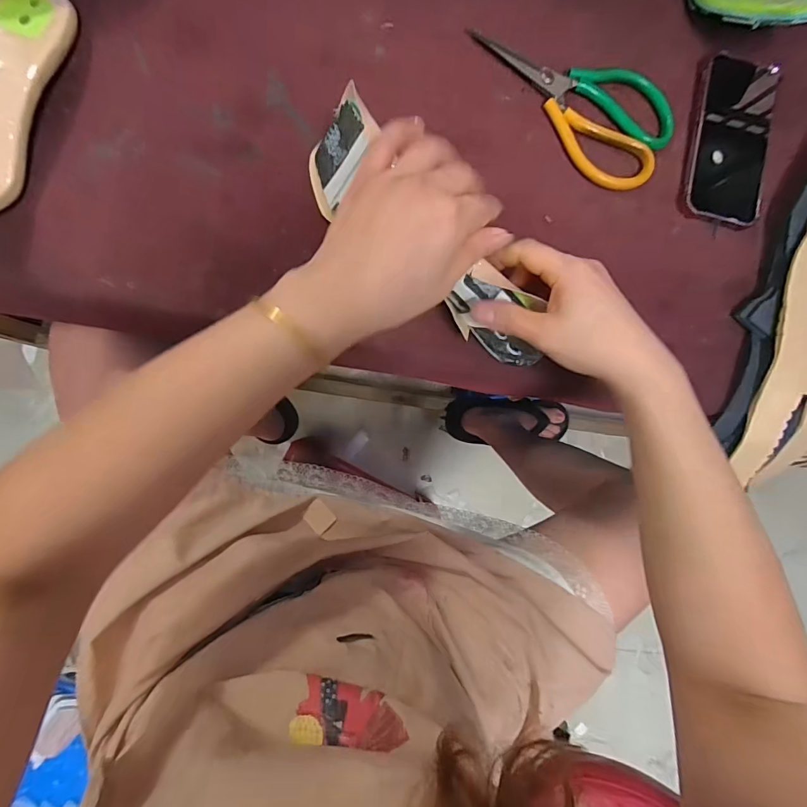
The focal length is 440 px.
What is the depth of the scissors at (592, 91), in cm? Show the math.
Opposite edges: (479, 33), (605, 189)
Physical span across the line of sight ≈ 17.3 cm
Span in pixels = √((605 - 479)² + (189 - 33)²) = 201 px
Distance from the camera = focal length × physical span / span in pixels = 440 × 17.3 / 201 = 37.9 cm
